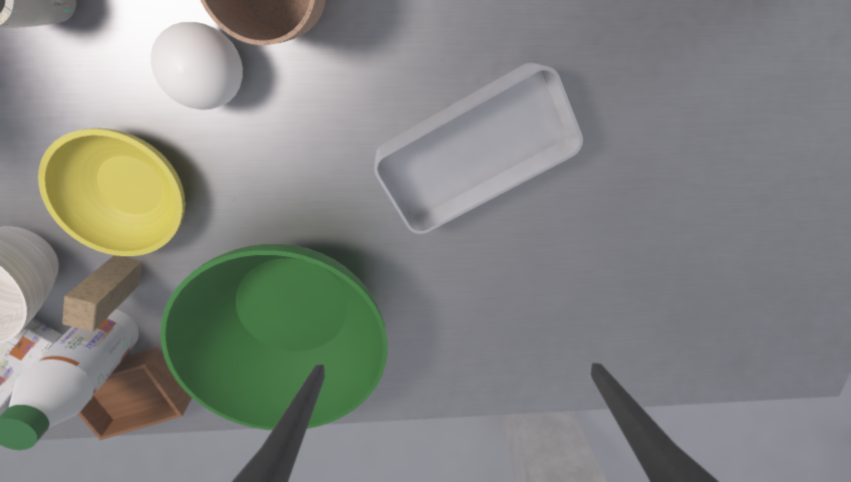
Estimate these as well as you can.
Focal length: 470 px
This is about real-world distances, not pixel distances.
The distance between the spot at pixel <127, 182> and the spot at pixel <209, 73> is 0.140 m.
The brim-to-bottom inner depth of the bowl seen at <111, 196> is 0.027 m.
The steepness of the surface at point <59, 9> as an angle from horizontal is 85 deg.
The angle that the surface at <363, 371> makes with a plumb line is 23 deg.
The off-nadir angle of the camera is 25 deg.
